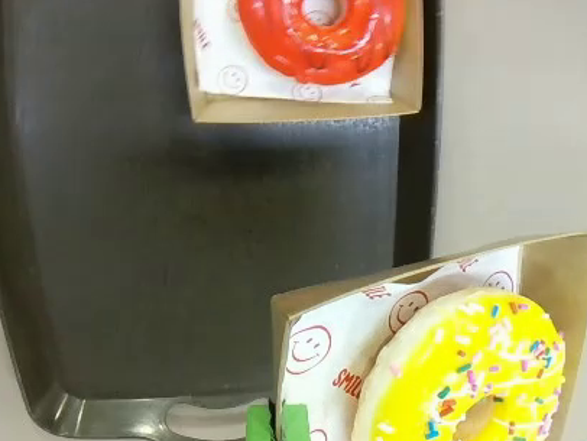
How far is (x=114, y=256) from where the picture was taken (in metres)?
0.34

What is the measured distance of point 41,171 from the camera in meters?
0.31

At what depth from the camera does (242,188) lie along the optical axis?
0.33 m

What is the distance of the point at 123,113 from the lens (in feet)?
1.02

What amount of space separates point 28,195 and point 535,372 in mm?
306

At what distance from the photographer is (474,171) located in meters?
0.36

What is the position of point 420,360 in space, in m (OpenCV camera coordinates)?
(0.039, 0.042, 0.153)

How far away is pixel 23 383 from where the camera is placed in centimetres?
33.4

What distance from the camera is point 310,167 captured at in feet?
1.10

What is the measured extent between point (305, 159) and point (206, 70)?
0.09 metres

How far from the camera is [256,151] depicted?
1.078 ft

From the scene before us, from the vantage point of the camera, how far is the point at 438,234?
0.37m

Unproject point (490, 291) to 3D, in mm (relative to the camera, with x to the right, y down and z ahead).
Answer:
(64, 22, 161)

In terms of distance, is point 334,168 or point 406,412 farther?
point 334,168

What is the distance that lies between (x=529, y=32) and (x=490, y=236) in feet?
0.51

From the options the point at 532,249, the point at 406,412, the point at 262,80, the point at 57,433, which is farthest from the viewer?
the point at 57,433

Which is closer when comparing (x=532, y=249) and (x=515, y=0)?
(x=532, y=249)

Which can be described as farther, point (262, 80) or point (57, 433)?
point (57, 433)

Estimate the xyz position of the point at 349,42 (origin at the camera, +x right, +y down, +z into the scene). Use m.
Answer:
(0.031, -0.099, 0.279)

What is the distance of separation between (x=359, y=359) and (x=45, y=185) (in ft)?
0.80

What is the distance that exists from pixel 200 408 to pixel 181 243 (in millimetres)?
131

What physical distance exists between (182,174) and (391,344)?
0.20 m

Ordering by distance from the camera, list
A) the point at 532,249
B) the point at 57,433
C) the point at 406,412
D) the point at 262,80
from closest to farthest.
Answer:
the point at 406,412 → the point at 532,249 → the point at 262,80 → the point at 57,433
